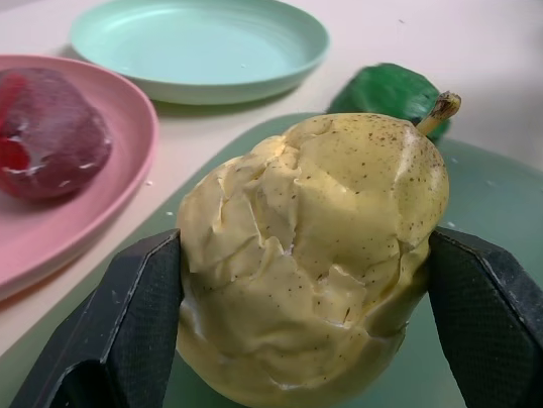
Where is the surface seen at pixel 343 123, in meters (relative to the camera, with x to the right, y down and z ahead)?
(0.017, -0.019, 0.095)

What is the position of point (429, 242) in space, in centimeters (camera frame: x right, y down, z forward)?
(3.8, 0.9, 9.6)

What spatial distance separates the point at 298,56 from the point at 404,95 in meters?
0.166

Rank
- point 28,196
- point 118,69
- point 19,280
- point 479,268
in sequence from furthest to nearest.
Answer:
point 118,69, point 28,196, point 19,280, point 479,268

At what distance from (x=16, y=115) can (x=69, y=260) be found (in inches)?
2.37

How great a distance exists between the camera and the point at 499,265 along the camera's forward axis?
0.244 feet

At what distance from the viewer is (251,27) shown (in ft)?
1.179

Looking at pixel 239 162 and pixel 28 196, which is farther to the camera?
pixel 28 196

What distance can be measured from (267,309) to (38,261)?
0.095 m

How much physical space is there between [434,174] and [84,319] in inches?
3.08

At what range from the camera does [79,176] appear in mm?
171

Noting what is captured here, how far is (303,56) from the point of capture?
318 millimetres

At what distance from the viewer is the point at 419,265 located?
9.1 cm

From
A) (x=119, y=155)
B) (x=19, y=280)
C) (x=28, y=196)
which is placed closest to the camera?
(x=19, y=280)

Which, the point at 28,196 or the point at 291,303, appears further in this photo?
the point at 28,196

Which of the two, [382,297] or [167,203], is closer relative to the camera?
[382,297]

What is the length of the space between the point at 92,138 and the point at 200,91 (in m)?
0.082

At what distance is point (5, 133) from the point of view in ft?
0.491

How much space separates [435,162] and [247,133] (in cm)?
15.3

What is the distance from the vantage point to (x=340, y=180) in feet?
0.282

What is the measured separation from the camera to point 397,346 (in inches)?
3.62

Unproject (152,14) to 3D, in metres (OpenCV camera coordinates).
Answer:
(-0.106, -0.169, 0.352)

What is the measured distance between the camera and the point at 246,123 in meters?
0.247
